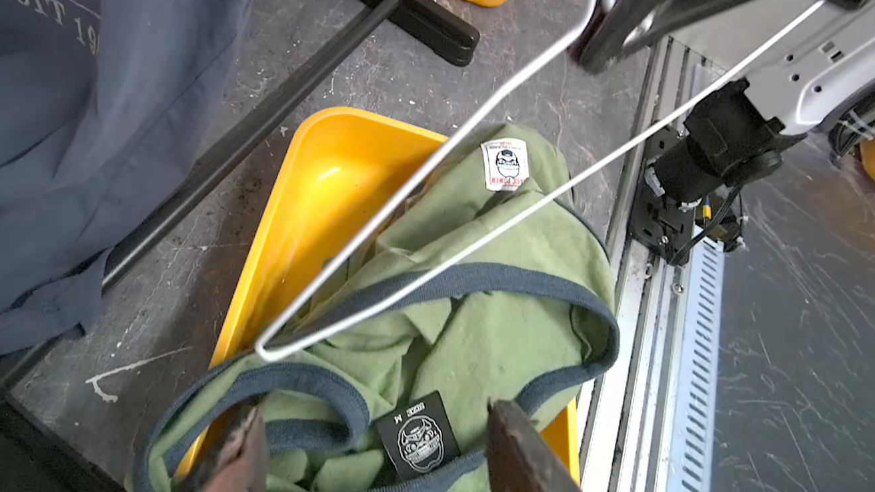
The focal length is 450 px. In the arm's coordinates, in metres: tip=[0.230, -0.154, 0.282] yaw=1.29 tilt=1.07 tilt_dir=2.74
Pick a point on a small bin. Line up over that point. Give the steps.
Small bin: at (357, 153)
Going straight down, the gripper lands at: (308, 473)
Offset right in the picture ~ 0.034 m
Offset up in the picture ~ 0.252 m
Picture right, in the arm's axes = (cos(yaw), sin(yaw)) = (cos(1.29), sin(1.29)) = (0.277, 0.961)
Picture up, in the arm's axes = (-sin(yaw), cos(yaw)) = (-0.961, 0.277)
Move = offset right * picture right + offset up * picture up = 0.034 * (0.277, 0.961) + 0.252 * (-0.961, 0.277) = (-0.233, 0.102) m
New position = tip + move = (0.230, -0.154) + (-0.233, 0.102) = (-0.003, -0.052) m
Distance to move = sqrt((-0.233)**2 + 0.102**2) = 0.254 m
Lined up already (within 0.02 m)? 0.254 >= 0.02, so no
